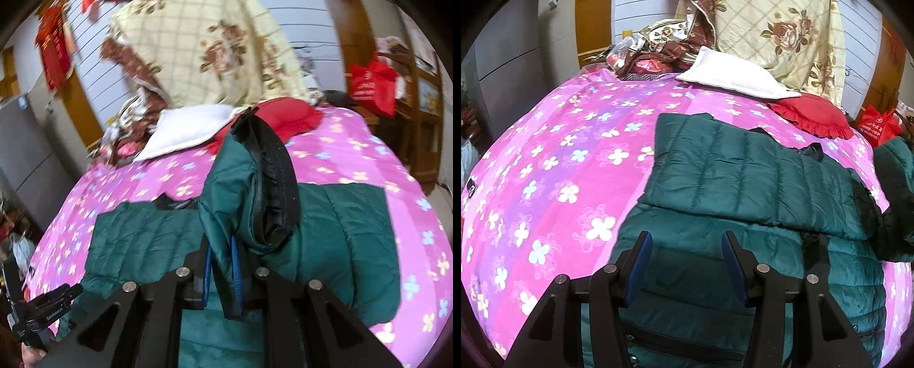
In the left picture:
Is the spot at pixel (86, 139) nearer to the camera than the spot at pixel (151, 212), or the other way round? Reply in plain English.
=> It looks like the spot at pixel (151, 212) is nearer.
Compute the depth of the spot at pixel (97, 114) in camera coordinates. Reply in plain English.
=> Depth: 105.4 cm.
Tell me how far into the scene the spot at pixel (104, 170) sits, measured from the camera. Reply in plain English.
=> Around 86.8 cm.
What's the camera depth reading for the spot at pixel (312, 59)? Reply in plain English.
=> 69.5 cm, roughly.
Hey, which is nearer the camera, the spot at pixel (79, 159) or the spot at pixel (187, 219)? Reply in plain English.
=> That's the spot at pixel (187, 219).
